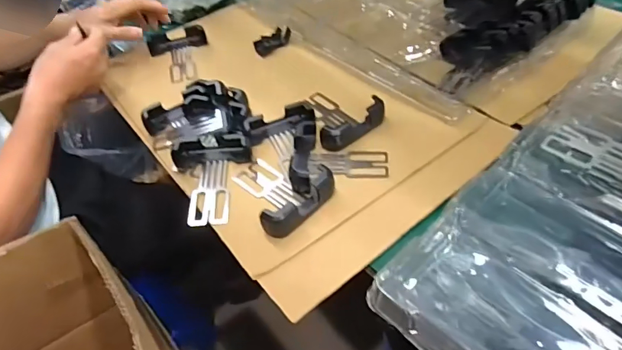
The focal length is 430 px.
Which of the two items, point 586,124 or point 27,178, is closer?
point 586,124

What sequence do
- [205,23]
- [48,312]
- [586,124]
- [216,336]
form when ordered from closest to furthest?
[586,124] → [48,312] → [205,23] → [216,336]

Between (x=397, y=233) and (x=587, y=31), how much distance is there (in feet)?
1.69

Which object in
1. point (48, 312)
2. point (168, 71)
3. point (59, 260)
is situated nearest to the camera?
point (59, 260)

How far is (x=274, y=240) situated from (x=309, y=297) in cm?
7.5

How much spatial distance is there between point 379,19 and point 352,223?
0.41 meters

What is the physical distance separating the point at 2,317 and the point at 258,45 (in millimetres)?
518

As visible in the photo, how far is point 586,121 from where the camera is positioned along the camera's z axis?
18.00 inches

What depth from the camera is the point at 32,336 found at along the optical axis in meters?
0.58

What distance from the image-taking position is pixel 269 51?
70.5cm

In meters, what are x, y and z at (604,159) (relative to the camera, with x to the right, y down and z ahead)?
(0.283, -0.015, 0.417)

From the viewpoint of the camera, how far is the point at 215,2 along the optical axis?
0.80 metres

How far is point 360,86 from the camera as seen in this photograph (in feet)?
2.00

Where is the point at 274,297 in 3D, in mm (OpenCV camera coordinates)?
(-36, 120, 424)

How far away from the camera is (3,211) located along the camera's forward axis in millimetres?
500

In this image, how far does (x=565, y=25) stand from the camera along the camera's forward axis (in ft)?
2.08

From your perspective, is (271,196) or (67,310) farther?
(67,310)

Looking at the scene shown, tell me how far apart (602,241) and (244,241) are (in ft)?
1.12

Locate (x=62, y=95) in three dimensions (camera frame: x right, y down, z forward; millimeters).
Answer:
(-328, -105, 569)

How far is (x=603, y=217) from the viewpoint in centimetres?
38.2

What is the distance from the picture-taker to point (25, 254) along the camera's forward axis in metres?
0.48

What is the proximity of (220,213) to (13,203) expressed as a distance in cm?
24.8

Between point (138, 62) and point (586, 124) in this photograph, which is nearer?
point (586, 124)
